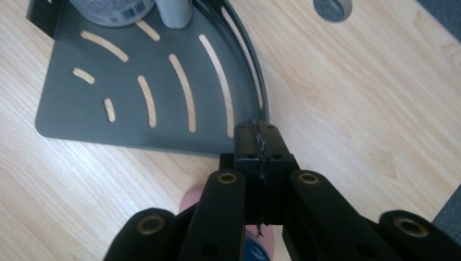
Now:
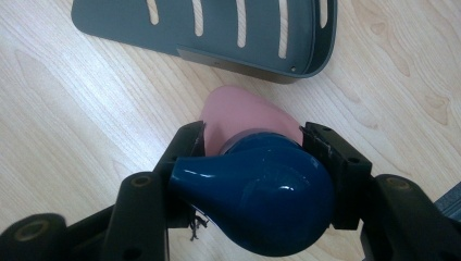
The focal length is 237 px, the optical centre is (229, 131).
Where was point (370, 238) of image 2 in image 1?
on the gripper
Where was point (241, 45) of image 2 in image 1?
[192, 130]
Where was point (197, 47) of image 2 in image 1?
[152, 137]
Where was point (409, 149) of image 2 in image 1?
[366, 206]
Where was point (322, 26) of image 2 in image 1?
[261, 108]
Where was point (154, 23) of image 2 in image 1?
[112, 120]
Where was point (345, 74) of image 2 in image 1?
[291, 144]
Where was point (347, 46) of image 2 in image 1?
[289, 118]
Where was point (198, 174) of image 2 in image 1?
moved
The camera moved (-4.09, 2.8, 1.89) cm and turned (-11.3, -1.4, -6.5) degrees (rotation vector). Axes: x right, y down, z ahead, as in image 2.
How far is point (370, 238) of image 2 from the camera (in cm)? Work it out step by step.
In image 1: it moves with the camera, so can't triangulate
Estimated depth ~ 7.0 cm
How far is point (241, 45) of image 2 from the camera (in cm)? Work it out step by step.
In image 1: (192, 130)
Lens distortion: small
Corrected for the turn = (192, 130) rotated by (11.3, 1.4, 6.5) degrees = (200, 79)
Shift in x = 200 - 241 = -41 px
Pixels from centre = 200 - 229 = -29 px
Depth = (focal length * move right - pixels from centre * move ahead) / shift = (237 * (-4.09) - (-29) * 1.89) / (-41) = (-969.33 - (-54.81)) / (-41) = -914.52 / (-41) = 22.3 cm
